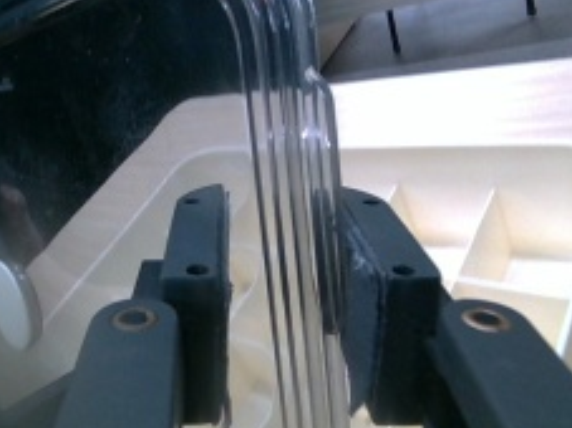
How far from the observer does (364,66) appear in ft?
6.348

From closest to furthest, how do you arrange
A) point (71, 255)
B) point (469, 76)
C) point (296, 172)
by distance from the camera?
point (296, 172)
point (71, 255)
point (469, 76)

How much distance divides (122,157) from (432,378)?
0.134 metres

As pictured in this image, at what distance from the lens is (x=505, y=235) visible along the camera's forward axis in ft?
1.027

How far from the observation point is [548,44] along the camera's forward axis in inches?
61.26

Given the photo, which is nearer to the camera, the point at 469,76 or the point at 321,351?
the point at 321,351

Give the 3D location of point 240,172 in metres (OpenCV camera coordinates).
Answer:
(-0.012, -0.011, 0.143)

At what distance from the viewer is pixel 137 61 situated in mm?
162

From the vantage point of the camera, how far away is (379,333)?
0.081 metres

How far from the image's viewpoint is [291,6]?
0.091 metres

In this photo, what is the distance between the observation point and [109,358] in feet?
0.206

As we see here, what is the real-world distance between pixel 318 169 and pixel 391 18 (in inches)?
82.58

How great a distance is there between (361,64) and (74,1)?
1.880 metres

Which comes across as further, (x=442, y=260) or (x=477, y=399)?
(x=442, y=260)

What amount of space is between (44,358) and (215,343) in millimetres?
189

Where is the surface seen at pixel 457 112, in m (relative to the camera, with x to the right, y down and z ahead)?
(0.135, -0.081, 0.448)

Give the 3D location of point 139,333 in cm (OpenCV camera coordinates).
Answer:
(-1.8, 1.5, 6.7)

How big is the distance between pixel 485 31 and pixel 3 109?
1768 mm

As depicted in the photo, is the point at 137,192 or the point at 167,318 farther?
the point at 137,192

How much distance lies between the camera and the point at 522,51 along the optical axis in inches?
62.11

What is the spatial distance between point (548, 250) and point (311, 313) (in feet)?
0.833

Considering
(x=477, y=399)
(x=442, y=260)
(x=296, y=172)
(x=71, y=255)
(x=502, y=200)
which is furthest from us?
(x=442, y=260)

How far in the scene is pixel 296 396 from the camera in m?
0.102
